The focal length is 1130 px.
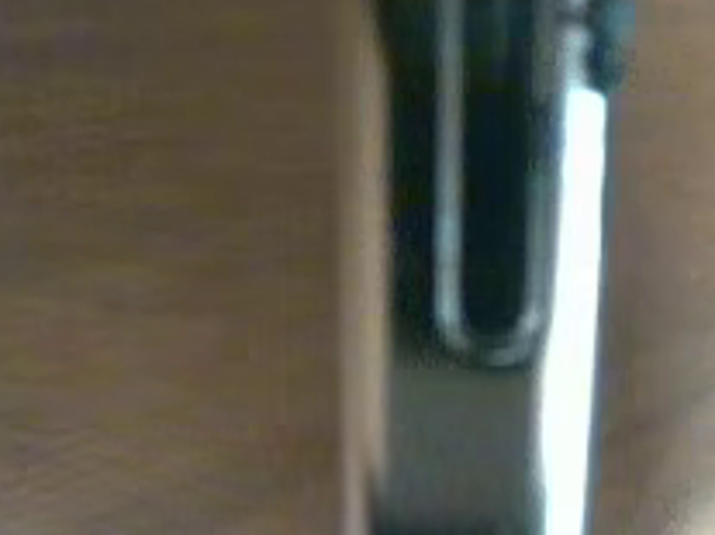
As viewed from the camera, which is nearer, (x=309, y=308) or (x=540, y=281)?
(x=540, y=281)

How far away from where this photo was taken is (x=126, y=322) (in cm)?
17.6

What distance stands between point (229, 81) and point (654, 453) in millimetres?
145

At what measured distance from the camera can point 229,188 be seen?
190 millimetres

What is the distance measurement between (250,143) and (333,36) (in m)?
0.029

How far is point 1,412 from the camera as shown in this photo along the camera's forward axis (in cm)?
16.2

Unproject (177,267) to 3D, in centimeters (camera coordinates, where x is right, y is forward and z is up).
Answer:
(-2.8, 18.3, 0.0)

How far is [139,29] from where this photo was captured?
0.594 ft

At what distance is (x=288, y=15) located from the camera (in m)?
0.201

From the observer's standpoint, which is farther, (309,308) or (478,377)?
(309,308)

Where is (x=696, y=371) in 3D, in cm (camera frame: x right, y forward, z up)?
(8.9, 28.5, -2.7)

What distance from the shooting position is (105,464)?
17.2 centimetres

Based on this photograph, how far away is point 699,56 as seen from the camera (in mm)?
292

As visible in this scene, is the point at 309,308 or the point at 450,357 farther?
the point at 309,308

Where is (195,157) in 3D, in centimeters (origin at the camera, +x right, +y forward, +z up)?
(-2.5, 18.6, 1.7)

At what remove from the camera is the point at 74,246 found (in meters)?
0.171

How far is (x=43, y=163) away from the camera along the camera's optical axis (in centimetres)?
16.9

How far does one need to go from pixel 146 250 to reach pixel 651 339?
142 millimetres

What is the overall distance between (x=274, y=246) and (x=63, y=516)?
2.25 inches

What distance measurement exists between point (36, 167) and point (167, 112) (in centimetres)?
2.4

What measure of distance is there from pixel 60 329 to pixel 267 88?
5.6cm
